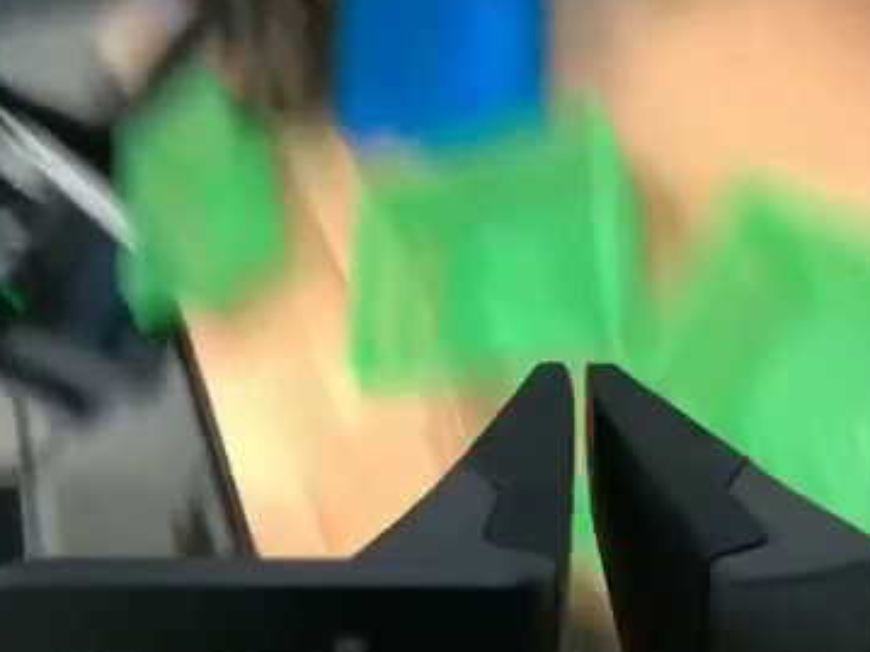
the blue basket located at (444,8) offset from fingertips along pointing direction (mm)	422
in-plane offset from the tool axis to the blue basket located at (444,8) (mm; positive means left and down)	[+53, -29]
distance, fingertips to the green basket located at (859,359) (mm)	235
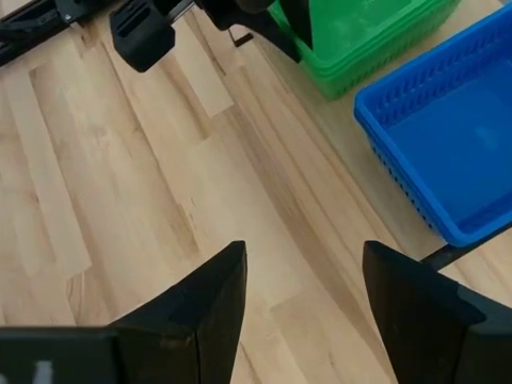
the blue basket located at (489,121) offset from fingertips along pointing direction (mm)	169
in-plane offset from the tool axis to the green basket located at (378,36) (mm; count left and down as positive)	[-63, -75]
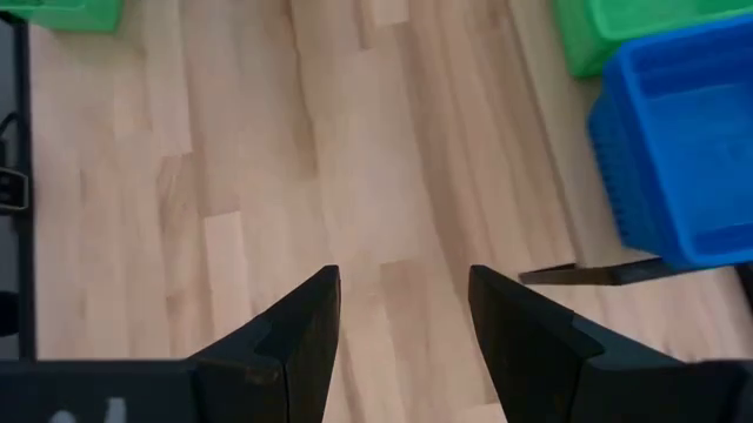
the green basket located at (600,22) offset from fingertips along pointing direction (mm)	126
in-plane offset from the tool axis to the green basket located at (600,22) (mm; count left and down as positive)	[-108, -80]
